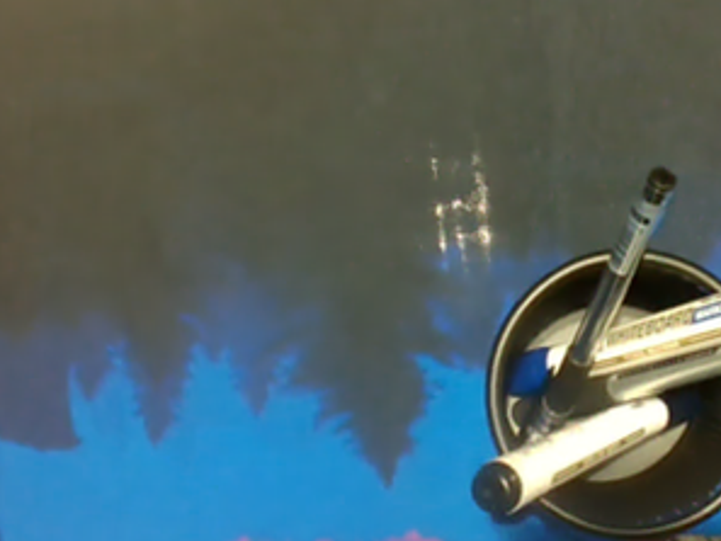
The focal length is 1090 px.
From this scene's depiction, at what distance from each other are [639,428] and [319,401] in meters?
0.137

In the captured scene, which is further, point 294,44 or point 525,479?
point 294,44

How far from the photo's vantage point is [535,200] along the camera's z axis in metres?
0.432

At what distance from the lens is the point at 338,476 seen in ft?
1.421

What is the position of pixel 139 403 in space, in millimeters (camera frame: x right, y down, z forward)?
(-85, 52, 443)

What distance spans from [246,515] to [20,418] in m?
0.094

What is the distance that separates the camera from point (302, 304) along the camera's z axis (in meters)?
0.439

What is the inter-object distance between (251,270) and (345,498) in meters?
0.097

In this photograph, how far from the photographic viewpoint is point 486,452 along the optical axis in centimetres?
42.8

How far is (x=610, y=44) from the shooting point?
0.433m

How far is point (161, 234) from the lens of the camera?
17.59 inches

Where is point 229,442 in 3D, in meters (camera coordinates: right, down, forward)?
(-0.050, 0.067, 0.439)

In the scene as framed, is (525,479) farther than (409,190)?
No

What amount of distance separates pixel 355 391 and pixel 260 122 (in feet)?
0.369

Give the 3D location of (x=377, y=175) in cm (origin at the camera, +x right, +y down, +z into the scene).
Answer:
(0.7, -3.7, 43.9)

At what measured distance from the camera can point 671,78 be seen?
429mm

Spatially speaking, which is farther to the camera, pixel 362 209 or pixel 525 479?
pixel 362 209

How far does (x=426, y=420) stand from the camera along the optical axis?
431 millimetres

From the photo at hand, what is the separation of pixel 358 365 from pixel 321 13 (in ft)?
0.459

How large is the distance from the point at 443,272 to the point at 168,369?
113mm

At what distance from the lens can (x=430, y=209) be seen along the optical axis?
436 mm
